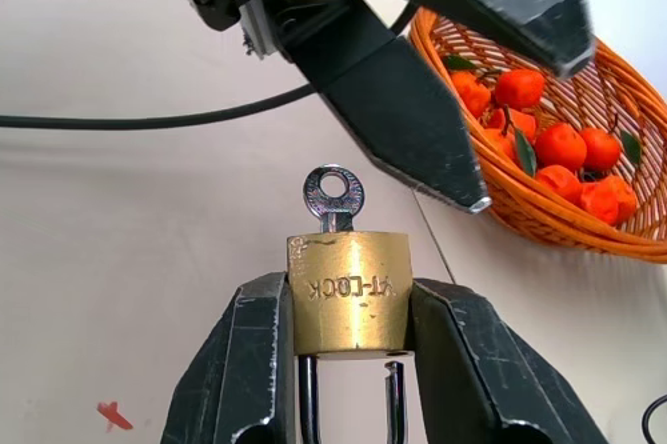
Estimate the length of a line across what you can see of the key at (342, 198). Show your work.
Real size: about 1.2 cm
Edge pixels: (304, 198), (364, 198)
Apparent size = 364 - 304 = 60 px
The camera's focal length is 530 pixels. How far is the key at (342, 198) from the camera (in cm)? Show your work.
Distance = focal length * real size / apparent size = 530 * 1.2 / 60 = 10.6 cm
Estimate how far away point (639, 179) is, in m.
0.452
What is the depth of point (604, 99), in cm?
48.3
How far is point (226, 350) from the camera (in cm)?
7.3
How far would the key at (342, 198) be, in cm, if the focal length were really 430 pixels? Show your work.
Distance = focal length * real size / apparent size = 430 * 1.2 / 60 = 8.6 cm
